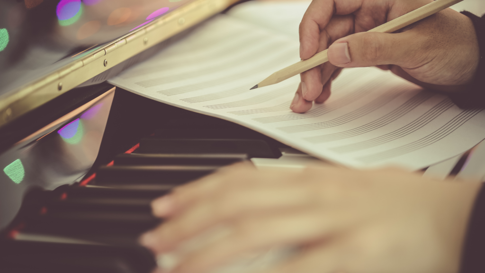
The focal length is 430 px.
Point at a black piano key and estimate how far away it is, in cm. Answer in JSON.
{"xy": [208, 147], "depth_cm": 27.1}
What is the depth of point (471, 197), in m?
0.189
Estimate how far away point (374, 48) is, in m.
0.310
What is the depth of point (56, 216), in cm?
22.1
